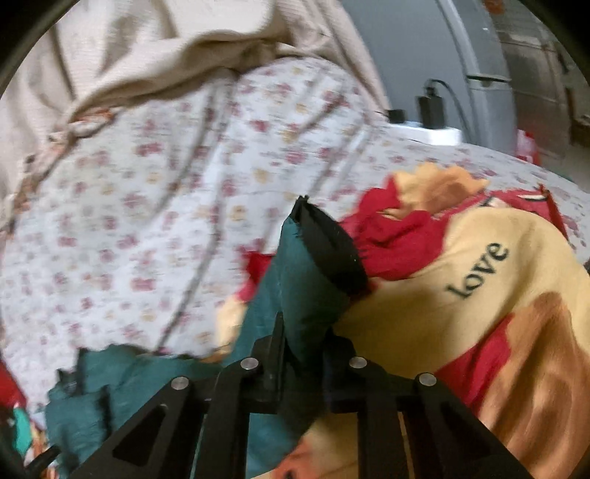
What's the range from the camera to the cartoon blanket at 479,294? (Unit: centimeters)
12.1 centimeters
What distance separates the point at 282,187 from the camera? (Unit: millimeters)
333 millimeters
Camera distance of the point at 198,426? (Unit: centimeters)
5.8 centimeters
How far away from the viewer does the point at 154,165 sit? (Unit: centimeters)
30.1 centimeters
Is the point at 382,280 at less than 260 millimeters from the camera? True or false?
True
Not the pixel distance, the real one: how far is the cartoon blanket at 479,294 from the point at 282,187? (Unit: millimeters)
293 millimeters
